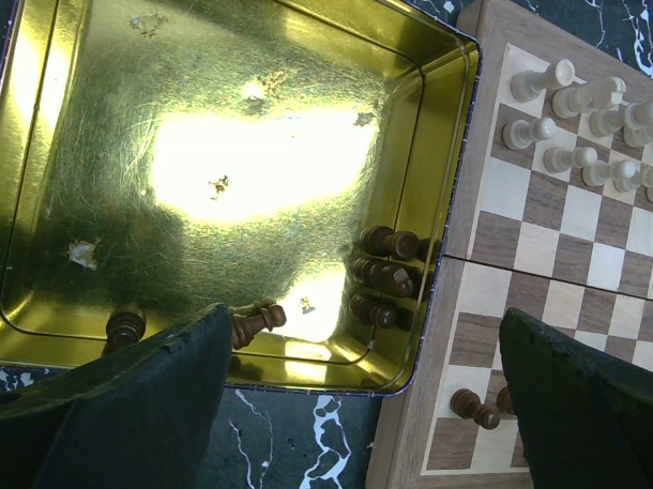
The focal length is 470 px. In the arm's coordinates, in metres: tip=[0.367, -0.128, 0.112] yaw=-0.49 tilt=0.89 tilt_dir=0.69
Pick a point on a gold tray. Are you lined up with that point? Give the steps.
Gold tray: pixel (224, 131)
Where the gripper would land if lowered straight down: (287, 283)
Gap right in the picture: about -0.029 m
Gap up in the picture: about 0.072 m
Picture right, in the arm's axes = (cos(yaw), sin(yaw)) = (cos(-0.49), sin(-0.49)) = (0.882, -0.471)
Picture up, in the arm's axes = (-sin(yaw), cos(yaw)) = (0.471, 0.882)
Move = gap right * picture right + gap up * picture up = -0.029 * (0.882, -0.471) + 0.072 * (0.471, 0.882) = (0.008, 0.077) m
New position = tip + move = (0.367, -0.128) + (0.008, 0.077) = (0.375, -0.051) m
Distance to move = sqrt(0.008^2 + 0.077^2) = 0.077 m
Lined up (within 0.02 m)? 0.077 >= 0.02, so no
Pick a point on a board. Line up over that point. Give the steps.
Board: pixel (567, 250)
Where the gripper would land if lowered straight down: (287, 283)
Gap right in the picture: about 0.168 m
Gap up in the picture: about 0.015 m
Picture right, in the arm's axes = (cos(yaw), sin(yaw)) = (cos(-0.49), sin(-0.49)) = (0.882, -0.471)
Picture up, in the arm's axes = (-sin(yaw), cos(yaw)) = (0.471, 0.882)
Move = gap right * picture right + gap up * picture up = 0.168 * (0.882, -0.471) + 0.015 * (0.471, 0.882) = (0.155, -0.066) m
New position = tip + move = (0.367, -0.128) + (0.155, -0.066) = (0.522, -0.194) m
Distance to move = sqrt(0.155^2 + (-0.066)^2) = 0.168 m
Already lined up (within 0.02 m)? 0.168 >= 0.02, so no
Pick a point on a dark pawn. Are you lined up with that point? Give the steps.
Dark pawn: pixel (466, 406)
Where the gripper would land if lowered straight down: (287, 283)
Gap right in the picture: about 0.091 m
Gap up in the picture: about -0.069 m
Picture right, in the arm's axes = (cos(yaw), sin(yaw)) = (cos(-0.49), sin(-0.49)) = (0.882, -0.471)
Picture up, in the arm's axes = (-sin(yaw), cos(yaw)) = (0.471, 0.882)
Move = gap right * picture right + gap up * picture up = 0.091 * (0.882, -0.471) + (-0.069) * (0.471, 0.882) = (0.048, -0.104) m
New position = tip + move = (0.367, -0.128) + (0.048, -0.104) = (0.415, -0.232) m
Distance to move = sqrt(0.048^2 + (-0.104)^2) = 0.115 m
Lined up (within 0.02 m)? 0.115 >= 0.02, so no
